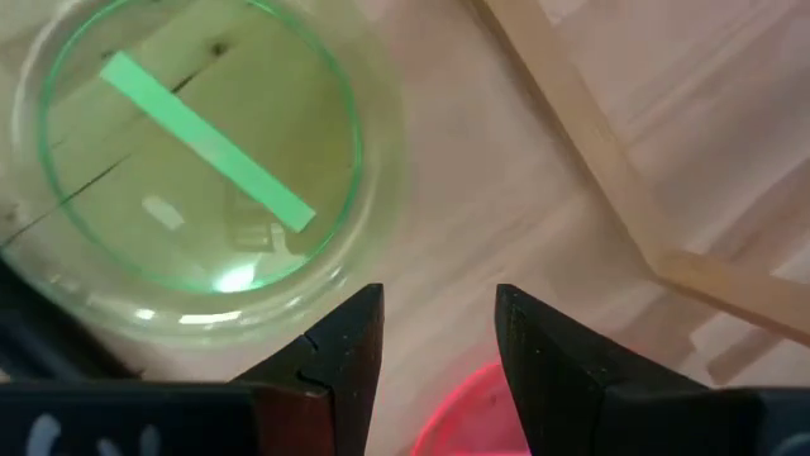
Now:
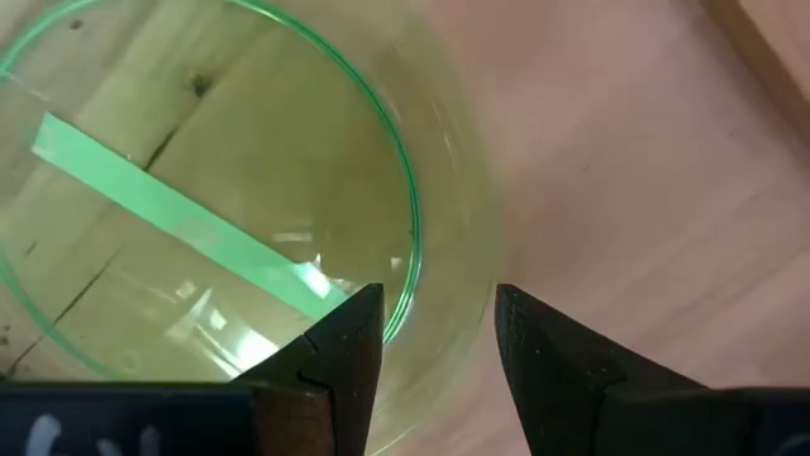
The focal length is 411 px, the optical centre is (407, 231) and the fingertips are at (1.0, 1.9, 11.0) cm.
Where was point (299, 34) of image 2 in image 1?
[289, 28]
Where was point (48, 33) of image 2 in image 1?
[133, 2]
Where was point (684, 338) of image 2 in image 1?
[502, 252]
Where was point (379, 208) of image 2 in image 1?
[330, 146]
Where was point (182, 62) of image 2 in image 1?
[210, 33]
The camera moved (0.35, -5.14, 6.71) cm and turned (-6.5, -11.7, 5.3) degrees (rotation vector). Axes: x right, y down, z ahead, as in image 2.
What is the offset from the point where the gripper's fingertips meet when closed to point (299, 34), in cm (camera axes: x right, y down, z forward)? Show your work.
In image 1: (289, 28)
Lens distortion: small
Corrected for the turn = (289, 28) rotated by (6.5, 11.7, -5.3) degrees = (351, -15)
Parallax in x = 351 − 299 = 52 px
Pixels from centre = 351 − 407 = -56 px
Depth = (focal length × move right − pixels from centre × move ahead) ÷ parallax = (411 × 0.35 − (-56) × 6.71) ÷ 52 = (143.85 − (-375.76)) ÷ 52 = 519.61 ÷ 52 = 10.0 cm
Right of the camera = (x − centre x) × depth ÷ focal length = (299 − 407) × 10.0 ÷ 411 = -2.6 cm
Down from the camera = (y − centre y) × depth ÷ focal length = (34 − 231) × 10.0 ÷ 411 = -4.8 cm
Offset = (right, down, depth) − fingertips = (-2.6, -4.8, 10.0) − (1.0, 1.9, 11.0) = (-3.6, -6.7, -1.0) cm
Would closing now pinch that exact spot? no
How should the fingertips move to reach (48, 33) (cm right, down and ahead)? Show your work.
In image 1: (133, 2)
Lens distortion: small
Corrected for the turn = (133, 2) rotated by (6.5, 11.7, -5.3) degrees = (208, -11)
Parallax in x = 208 − 48 = 160 px
Pixels from centre = 208 − 407 = -199 px
Depth = (focal length × move right − pixels from centre × move ahead) ÷ parallax = (411 × 0.35 − (-199) × 6.71) ÷ 160 = (143.85 − (-1335.29)) ÷ 160 = 1479.14 ÷ 160 = 9.2 cm
Right of the camera = (x − centre x) × depth ÷ focal length = (48 − 407) × 9.2 ÷ 411 = -8.0 cm
Down from the camera = (y − centre y) × depth ÷ focal length = (33 − 231) × 9.2 ÷ 411 = -4.4 cm
Offset = (right, down, depth) − fingertips = (-8.0, -4.4, 9.2) − (1.0, 1.9, 11.0) = (-9.0, -6.3, -1.8) cm
Would closing now pinch that exact spot? no
